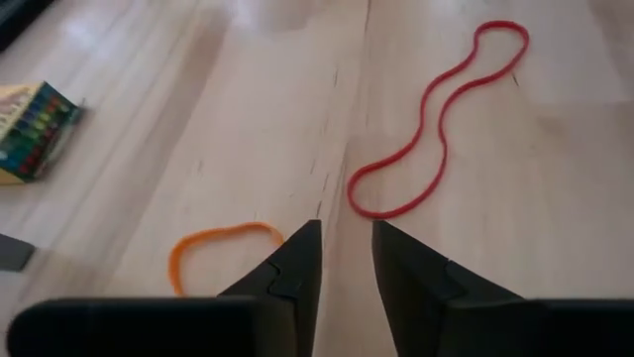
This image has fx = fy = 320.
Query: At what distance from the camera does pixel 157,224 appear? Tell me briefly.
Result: Roughly 17.5 centimetres from the viewpoint.
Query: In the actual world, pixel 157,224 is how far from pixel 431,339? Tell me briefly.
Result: I'd say 15.8 centimetres.
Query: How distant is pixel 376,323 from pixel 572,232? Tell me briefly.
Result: That's roughly 8.6 centimetres.
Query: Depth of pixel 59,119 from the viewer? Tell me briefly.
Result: Around 23.8 centimetres.
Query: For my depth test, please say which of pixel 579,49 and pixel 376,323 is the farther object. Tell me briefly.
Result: Probably pixel 579,49.
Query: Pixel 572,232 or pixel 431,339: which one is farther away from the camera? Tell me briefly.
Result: pixel 572,232
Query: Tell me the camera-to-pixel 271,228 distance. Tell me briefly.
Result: 15.7 centimetres or so.
